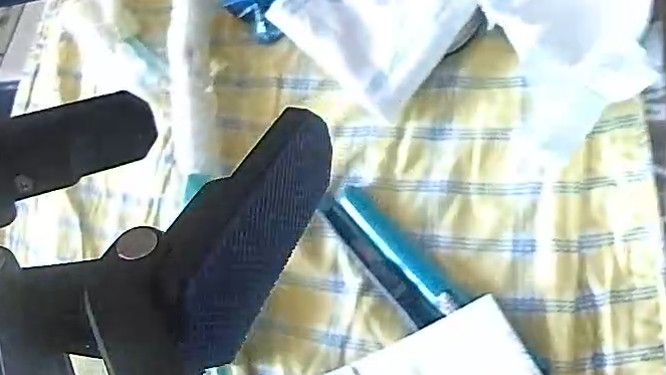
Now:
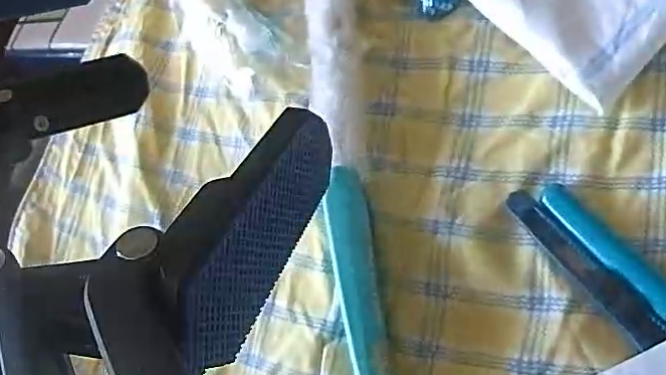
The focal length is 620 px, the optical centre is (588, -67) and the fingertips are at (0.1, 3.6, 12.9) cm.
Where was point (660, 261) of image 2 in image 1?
[433, 256]
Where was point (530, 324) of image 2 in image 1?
[334, 304]
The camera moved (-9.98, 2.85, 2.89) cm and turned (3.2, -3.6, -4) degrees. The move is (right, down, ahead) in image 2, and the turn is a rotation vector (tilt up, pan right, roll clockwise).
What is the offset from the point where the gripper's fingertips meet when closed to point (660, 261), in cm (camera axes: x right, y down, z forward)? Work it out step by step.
Same point in image 1: (433, 256)
Lens distortion: too large to triangulate
Estimated depth ≈ 23.3 cm
Right of the camera ≈ 3.0 cm
Down from the camera ≈ 13.8 cm
From the fingertips = (right, down, depth) - fingertips = (3.0, 13.8, 23.3) - (0.1, 3.6, 12.9) = (2.9, 10.2, 10.4) cm
Between the fingers? no
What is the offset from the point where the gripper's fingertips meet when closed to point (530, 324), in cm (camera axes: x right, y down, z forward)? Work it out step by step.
Same point in image 1: (334, 304)
Lens distortion: too large to triangulate
Estimated depth ≈ 21.9 cm
Right of the camera ≈ -2.4 cm
Down from the camera ≈ 16.1 cm
From the fingertips = (right, down, depth) - fingertips = (-2.4, 16.1, 21.9) - (0.1, 3.6, 12.9) = (-2.5, 12.5, 9.0) cm
Between the fingers? no
